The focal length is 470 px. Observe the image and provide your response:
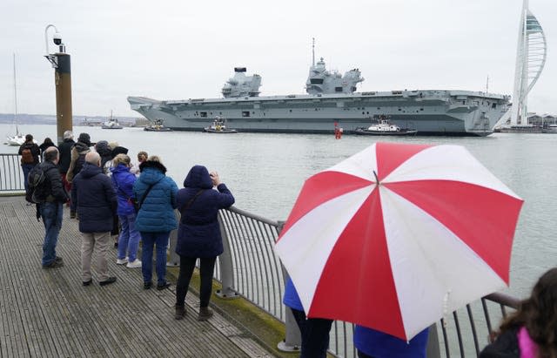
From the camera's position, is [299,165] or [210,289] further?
[299,165]

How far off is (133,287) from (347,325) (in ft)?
10.8

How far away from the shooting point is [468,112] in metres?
62.6

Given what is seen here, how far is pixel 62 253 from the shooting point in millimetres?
6941

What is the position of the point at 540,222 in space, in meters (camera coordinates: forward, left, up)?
(16.92, -9.41, -1.57)

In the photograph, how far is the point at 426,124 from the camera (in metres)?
67.1

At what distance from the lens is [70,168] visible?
776cm

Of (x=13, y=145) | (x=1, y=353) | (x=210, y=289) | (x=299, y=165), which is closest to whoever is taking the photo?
(x=1, y=353)

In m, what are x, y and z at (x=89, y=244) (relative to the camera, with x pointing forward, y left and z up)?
(5.55, 2.23, -0.77)

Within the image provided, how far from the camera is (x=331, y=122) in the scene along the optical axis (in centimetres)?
7619

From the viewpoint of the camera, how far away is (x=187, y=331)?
4.39m

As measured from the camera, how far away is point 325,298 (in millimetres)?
1965

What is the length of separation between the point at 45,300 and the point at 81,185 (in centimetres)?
131

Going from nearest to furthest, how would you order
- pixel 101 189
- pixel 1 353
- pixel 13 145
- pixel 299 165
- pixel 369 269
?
pixel 369 269 < pixel 1 353 < pixel 101 189 < pixel 299 165 < pixel 13 145

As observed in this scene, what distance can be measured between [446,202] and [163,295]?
415 centimetres

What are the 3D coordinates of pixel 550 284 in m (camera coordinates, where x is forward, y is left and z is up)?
(1.47, -0.85, -0.33)

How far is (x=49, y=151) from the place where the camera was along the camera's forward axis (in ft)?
19.5

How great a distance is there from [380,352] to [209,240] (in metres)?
2.32

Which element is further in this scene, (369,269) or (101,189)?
(101,189)

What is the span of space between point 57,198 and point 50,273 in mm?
975

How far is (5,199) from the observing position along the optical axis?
37.3ft

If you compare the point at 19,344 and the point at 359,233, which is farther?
the point at 19,344

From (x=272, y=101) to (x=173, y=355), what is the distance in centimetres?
7526
